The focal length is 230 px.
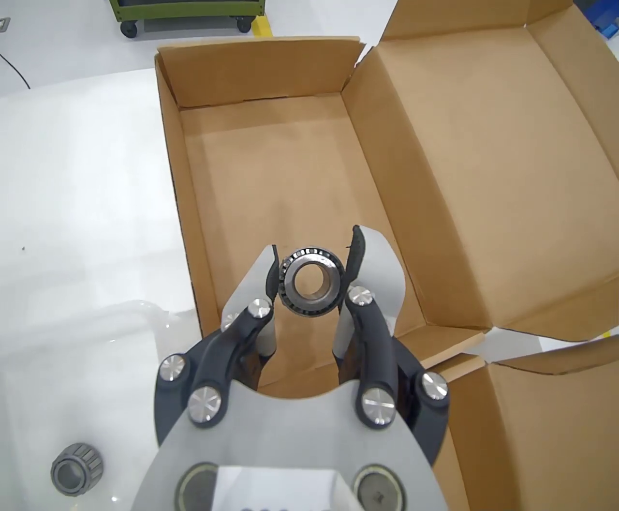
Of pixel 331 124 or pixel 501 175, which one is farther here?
pixel 331 124

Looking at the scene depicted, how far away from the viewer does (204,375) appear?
63 millimetres

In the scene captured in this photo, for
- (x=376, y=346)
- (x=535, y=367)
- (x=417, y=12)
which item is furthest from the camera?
(x=417, y=12)

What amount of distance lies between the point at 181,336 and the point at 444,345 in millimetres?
221

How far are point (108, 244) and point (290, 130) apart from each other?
0.22 metres

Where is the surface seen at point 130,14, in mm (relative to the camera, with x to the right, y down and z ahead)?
(-705, -948, 863)

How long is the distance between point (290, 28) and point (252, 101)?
4.006 feet

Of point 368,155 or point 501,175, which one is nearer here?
point 501,175

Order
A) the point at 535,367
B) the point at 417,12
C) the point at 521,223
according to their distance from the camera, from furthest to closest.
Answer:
the point at 417,12 > the point at 521,223 > the point at 535,367

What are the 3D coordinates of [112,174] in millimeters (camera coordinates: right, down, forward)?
(-192, -70, 229)

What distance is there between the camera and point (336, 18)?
1.17 meters

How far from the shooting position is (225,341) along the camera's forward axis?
7.3 centimetres

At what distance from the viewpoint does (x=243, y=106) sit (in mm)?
263

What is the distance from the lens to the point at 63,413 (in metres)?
0.17

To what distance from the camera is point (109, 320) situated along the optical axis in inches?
7.77

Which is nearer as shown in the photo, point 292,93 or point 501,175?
point 501,175

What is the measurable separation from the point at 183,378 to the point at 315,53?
0.30 m

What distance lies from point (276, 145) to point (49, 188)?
0.767 feet

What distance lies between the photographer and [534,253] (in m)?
0.19

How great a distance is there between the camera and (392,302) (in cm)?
8.5

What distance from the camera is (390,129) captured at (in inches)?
9.22

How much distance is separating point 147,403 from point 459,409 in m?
0.27

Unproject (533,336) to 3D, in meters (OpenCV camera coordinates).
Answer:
(0.173, 0.069, 0.157)
